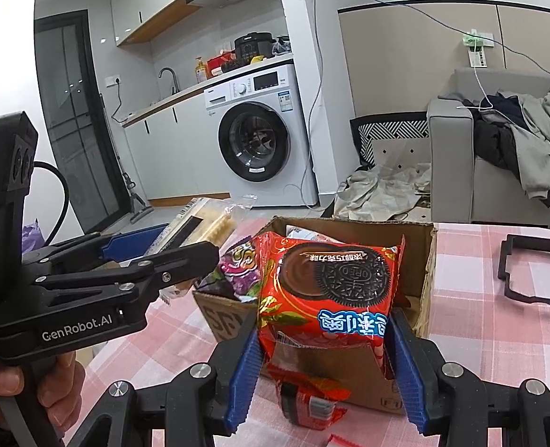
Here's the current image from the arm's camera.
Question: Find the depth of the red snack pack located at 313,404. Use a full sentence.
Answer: Looking through the camera, the red snack pack located at 313,404 is about 200 millimetres away.

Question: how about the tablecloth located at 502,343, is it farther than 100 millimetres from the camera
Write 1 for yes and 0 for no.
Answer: 1

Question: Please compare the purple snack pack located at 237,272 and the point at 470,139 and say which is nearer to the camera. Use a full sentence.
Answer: In the depth comparison of the purple snack pack located at 237,272 and the point at 470,139, the closer one is the purple snack pack located at 237,272.

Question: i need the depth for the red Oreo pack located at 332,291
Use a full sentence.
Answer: The camera sees the red Oreo pack located at 332,291 at a depth of 105 millimetres.

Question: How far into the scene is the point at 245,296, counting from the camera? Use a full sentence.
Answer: In camera coordinates, the point at 245,296 has a depth of 255 millimetres.

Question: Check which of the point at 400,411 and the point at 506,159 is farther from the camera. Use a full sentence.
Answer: Of the point at 400,411 and the point at 506,159, the one farther from the camera is the point at 506,159.

